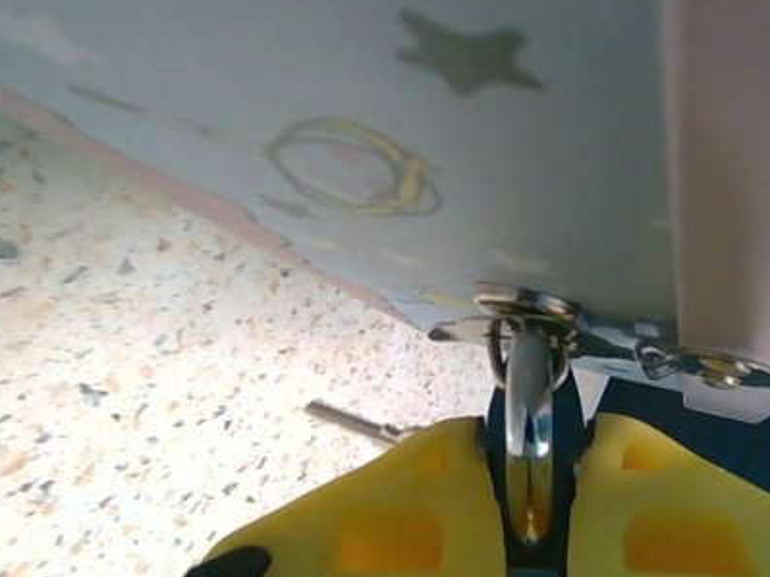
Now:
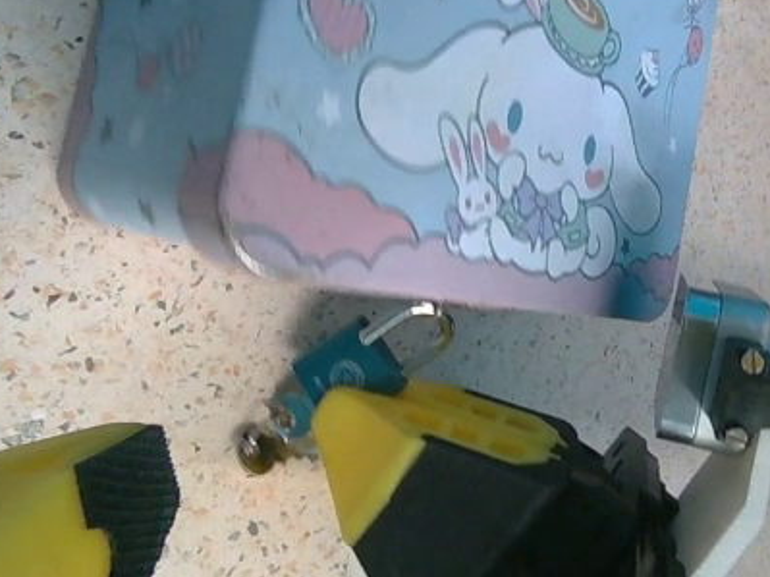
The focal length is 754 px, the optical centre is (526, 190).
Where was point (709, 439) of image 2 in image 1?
moved
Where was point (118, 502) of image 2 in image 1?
on the gripper
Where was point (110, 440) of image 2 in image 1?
on the gripper
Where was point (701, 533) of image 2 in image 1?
moved
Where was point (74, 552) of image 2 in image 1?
on the gripper
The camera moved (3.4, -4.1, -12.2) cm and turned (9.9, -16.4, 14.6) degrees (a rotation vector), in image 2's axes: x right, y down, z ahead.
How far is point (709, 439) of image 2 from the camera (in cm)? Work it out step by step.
Same point in image 1: it moved, so can't triangulate
Estimated depth ≈ 18.5 cm
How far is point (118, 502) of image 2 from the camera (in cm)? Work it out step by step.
Same point in image 1: it moves with the camera, so can't triangulate
Estimated depth ≈ 8.3 cm
